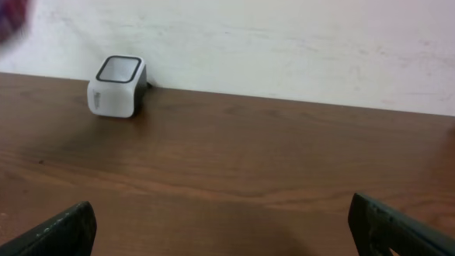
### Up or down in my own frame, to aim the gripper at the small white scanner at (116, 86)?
down

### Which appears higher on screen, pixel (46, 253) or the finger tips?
the finger tips

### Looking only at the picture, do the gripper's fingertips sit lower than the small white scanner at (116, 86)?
yes

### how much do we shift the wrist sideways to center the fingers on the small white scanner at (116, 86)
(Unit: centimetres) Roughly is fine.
18 left

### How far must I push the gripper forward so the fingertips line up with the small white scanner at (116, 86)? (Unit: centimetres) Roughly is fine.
37

